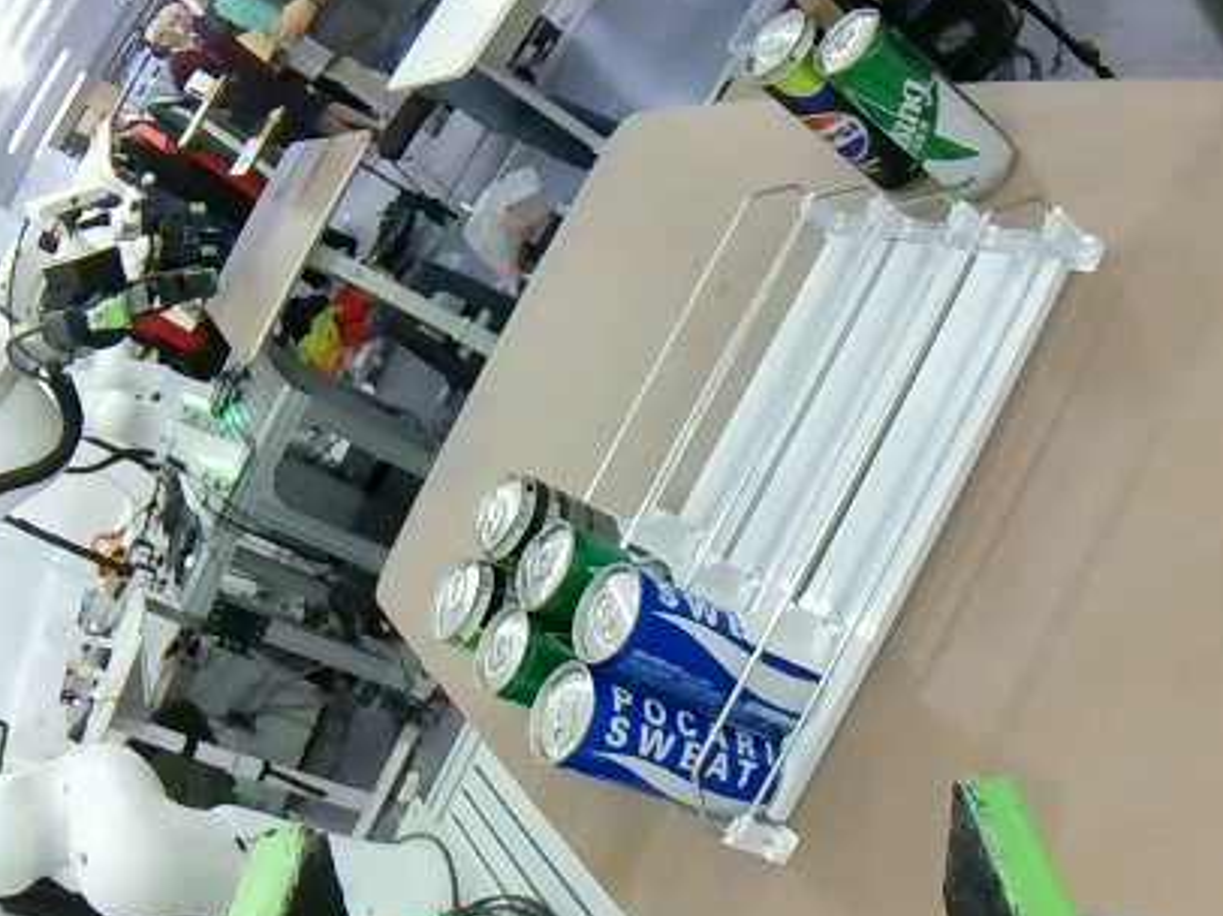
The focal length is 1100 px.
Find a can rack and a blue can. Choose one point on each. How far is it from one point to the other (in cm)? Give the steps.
Can rack: pixel (847, 438), depth ≈ 65.2 cm
Blue can: pixel (600, 727), depth ≈ 51.1 cm
Difference in the image plane ≈ 20.3 cm
Depth difference = 65.2 − 51.1 = 14.1 cm
Straight-line distance = √(difference in the image plane² + depth difference²) = √(20.3² + 14.1²) = 24.7 cm
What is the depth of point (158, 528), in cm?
272.7
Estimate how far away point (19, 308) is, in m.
0.833
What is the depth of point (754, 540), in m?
0.679
